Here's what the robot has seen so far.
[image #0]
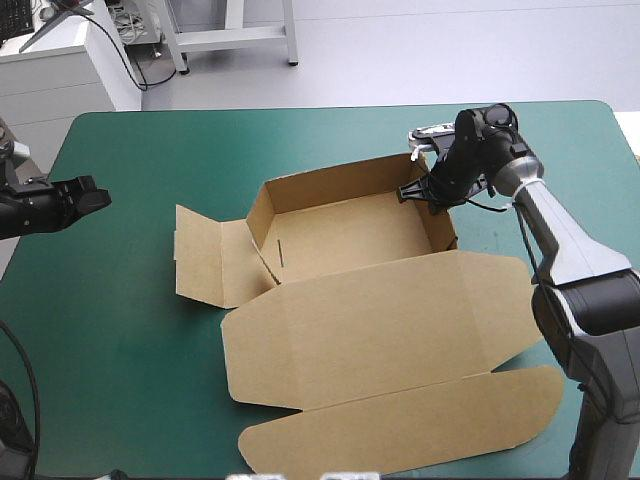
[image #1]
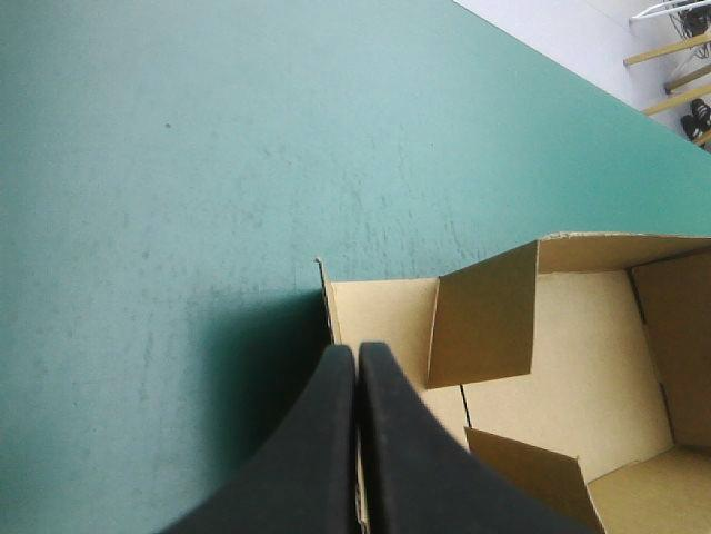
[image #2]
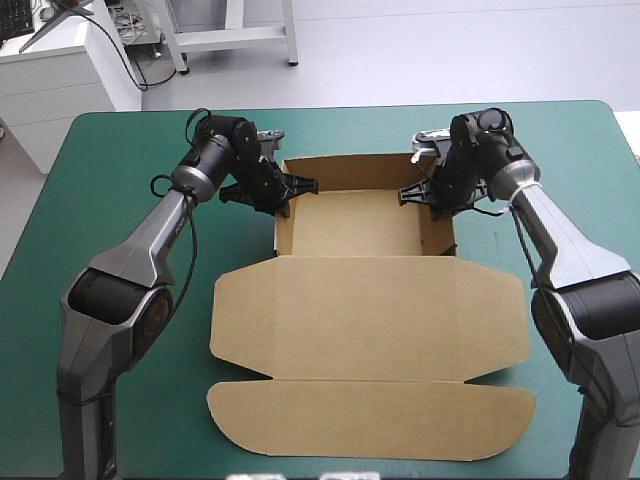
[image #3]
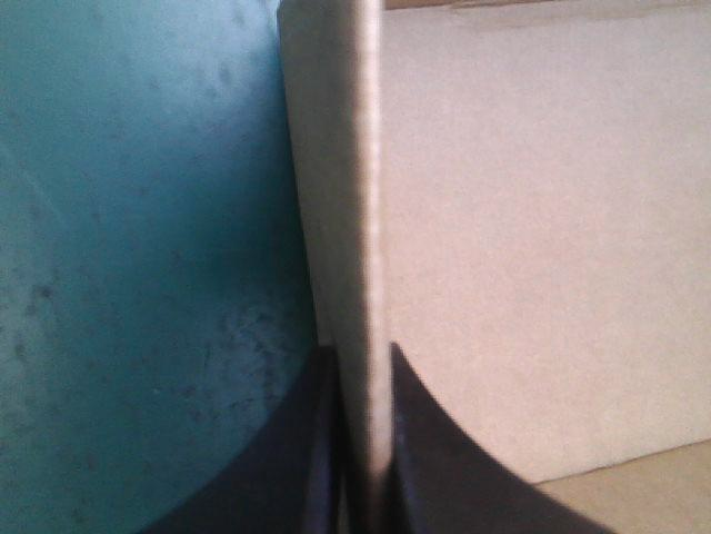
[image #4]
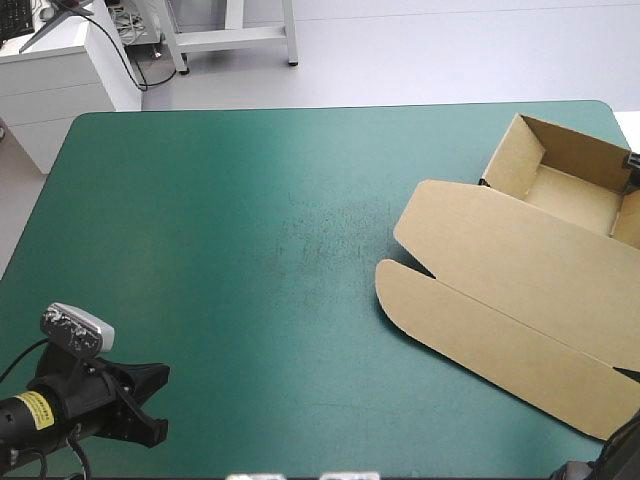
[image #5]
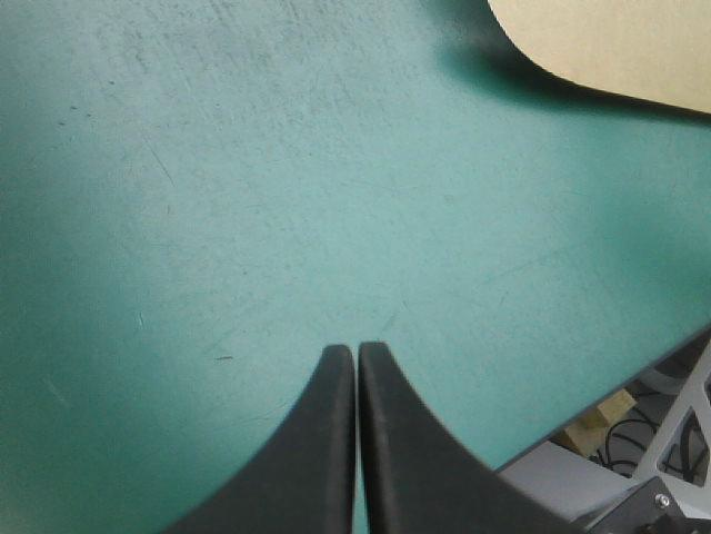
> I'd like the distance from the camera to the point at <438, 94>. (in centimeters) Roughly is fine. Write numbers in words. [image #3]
seventeen centimetres
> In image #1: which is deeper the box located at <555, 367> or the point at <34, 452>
the box located at <555, 367>
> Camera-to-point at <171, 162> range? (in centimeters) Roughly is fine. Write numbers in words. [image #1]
thirty-three centimetres
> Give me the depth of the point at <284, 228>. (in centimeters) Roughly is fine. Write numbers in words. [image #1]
thirty-six centimetres
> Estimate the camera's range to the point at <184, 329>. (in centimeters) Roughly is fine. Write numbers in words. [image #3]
eighteen centimetres
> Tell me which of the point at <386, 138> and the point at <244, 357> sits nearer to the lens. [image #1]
the point at <244, 357>
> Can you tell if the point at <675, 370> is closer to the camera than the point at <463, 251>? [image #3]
no
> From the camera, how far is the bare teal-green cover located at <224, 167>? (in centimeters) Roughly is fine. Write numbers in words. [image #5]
thirty-six centimetres
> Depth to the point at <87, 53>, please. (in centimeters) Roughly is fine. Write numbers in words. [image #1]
thirty-two centimetres
